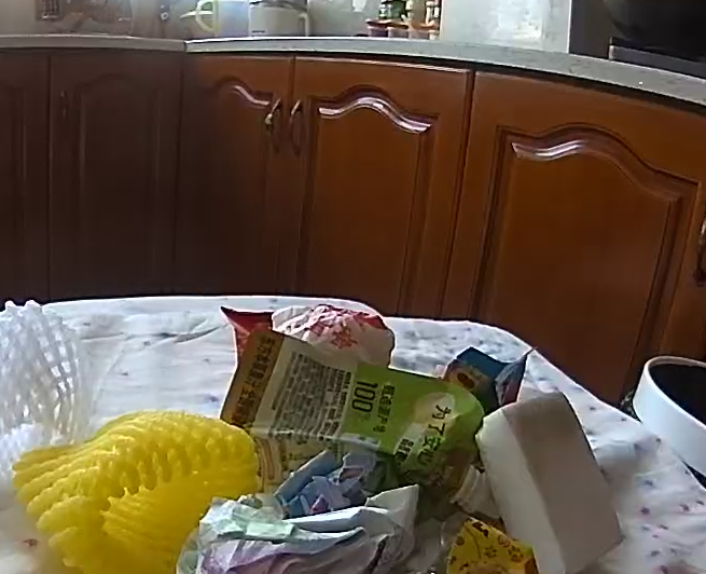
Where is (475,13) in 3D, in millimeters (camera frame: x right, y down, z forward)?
(286, -585, 1334)

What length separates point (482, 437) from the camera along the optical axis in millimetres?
292

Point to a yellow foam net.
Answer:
(130, 499)

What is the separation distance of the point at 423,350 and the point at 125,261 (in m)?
1.31

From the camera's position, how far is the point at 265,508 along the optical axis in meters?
0.21

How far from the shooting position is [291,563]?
0.614 ft

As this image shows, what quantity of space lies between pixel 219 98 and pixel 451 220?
2.384 ft

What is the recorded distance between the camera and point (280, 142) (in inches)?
54.15

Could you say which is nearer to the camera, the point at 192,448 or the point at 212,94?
the point at 192,448

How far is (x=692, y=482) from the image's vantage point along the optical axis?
0.38 metres

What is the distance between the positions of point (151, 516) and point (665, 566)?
242 millimetres

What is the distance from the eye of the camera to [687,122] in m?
0.76

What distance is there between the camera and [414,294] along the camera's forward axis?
3.785 feet

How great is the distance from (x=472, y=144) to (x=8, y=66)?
1043mm

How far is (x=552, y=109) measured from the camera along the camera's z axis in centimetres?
91.3

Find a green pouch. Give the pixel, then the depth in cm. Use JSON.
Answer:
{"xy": [351, 417], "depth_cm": 30.6}

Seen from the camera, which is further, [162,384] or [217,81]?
[217,81]

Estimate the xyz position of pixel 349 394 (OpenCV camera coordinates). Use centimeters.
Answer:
(-0.1, 5.0, 31.1)

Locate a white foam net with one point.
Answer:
(16, 396)

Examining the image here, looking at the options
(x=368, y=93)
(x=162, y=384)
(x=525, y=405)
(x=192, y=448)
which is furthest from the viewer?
(x=368, y=93)
